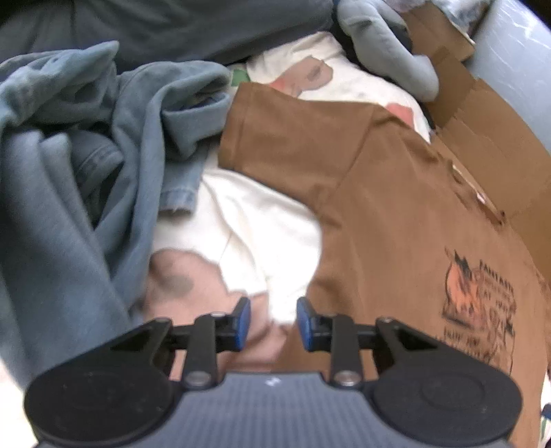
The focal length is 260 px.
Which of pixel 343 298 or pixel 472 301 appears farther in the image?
pixel 472 301

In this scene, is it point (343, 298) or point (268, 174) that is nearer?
point (343, 298)

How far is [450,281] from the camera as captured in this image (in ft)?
0.812

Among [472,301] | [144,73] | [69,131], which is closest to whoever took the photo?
[69,131]

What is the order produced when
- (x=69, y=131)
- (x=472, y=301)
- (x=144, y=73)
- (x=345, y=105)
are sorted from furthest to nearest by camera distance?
1. (x=345, y=105)
2. (x=472, y=301)
3. (x=144, y=73)
4. (x=69, y=131)

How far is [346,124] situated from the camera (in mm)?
310

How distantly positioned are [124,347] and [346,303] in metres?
0.167

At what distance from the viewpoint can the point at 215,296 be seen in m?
0.185

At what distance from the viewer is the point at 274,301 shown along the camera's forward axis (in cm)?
19.1

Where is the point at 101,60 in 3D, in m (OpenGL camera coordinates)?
(-0.118, 0.125, -0.109)

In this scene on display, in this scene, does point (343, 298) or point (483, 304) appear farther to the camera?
point (483, 304)

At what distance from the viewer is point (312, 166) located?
261 millimetres

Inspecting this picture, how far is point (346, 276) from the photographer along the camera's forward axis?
207 mm

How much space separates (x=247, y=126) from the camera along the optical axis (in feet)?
0.856

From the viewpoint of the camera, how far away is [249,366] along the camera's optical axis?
6.35 inches

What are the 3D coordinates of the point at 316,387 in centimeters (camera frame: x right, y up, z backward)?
(1.1, -3.6, -5.6)

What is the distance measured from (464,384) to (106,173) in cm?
22.8

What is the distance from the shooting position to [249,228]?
0.696ft

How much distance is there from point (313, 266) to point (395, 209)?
13.6 centimetres

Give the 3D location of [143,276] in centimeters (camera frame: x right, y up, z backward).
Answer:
(-9.1, -2.3, -15.9)

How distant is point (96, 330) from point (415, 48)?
778 mm

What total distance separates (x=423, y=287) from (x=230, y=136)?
0.830 ft
